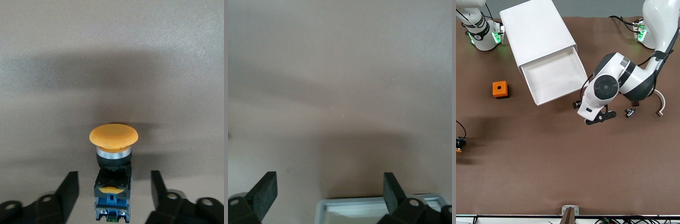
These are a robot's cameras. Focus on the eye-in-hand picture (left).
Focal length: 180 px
**Question:** Up or down from the gripper's aim in the wrist cam: how far to the button near (113, 140) in cm?
**Answer:** 4.1 up

